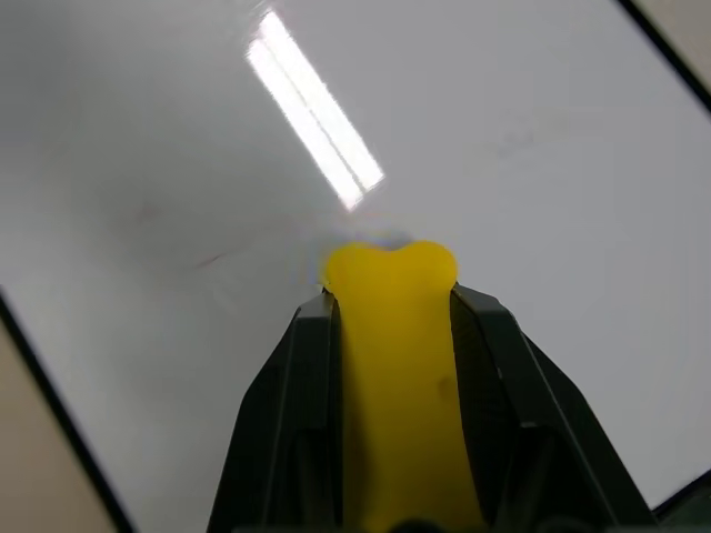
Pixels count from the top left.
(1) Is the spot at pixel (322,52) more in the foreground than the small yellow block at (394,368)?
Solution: no
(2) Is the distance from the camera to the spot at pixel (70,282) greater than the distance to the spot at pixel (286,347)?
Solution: yes
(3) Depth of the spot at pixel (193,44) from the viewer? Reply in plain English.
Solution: Somewhere near 12.1 centimeters.
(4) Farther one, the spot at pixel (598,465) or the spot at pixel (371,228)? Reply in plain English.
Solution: The spot at pixel (371,228) lies farther out.
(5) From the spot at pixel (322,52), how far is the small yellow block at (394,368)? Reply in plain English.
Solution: I'd say 8.9 centimeters.
